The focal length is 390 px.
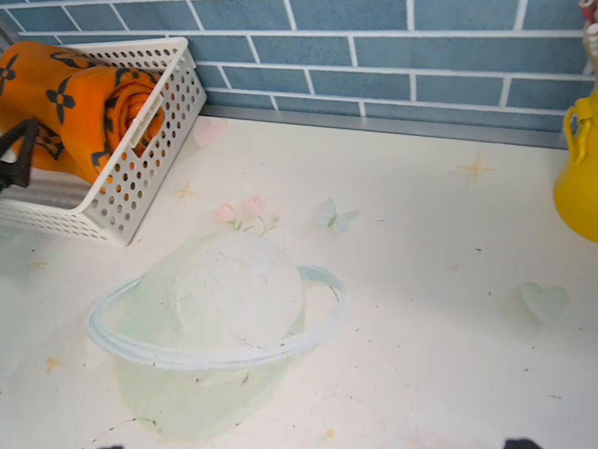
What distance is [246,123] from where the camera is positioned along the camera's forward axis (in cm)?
52.5

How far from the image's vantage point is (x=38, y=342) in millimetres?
427

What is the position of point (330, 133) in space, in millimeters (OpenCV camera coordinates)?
(39, -102, 478)

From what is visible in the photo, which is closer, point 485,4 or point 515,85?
point 485,4

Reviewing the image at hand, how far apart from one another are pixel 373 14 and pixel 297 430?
36.3 centimetres

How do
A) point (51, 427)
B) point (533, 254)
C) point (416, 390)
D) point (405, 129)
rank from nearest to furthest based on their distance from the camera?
point (416, 390) → point (533, 254) → point (51, 427) → point (405, 129)

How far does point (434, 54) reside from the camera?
396mm

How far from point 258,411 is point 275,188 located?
0.734 ft

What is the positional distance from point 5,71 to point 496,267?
578 mm

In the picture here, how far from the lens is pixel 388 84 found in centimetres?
44.7

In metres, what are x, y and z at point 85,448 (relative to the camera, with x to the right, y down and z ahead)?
(-0.194, 0.189, 0.353)

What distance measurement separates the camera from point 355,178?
432 millimetres

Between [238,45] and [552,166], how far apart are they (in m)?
0.367

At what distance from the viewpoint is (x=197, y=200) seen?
1.560ft

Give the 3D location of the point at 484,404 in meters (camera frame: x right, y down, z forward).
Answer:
(0.139, 0.126, 0.291)

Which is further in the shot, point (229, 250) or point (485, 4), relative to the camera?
point (229, 250)

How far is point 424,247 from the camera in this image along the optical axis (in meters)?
0.368

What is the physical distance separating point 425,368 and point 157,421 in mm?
238

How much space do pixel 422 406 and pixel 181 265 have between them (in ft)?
0.897

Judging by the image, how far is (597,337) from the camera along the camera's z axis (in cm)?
29.4

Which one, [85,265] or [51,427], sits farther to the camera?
[85,265]

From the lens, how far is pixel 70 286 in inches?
18.00

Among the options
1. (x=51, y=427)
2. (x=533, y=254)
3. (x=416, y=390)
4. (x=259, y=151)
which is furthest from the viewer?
(x=259, y=151)
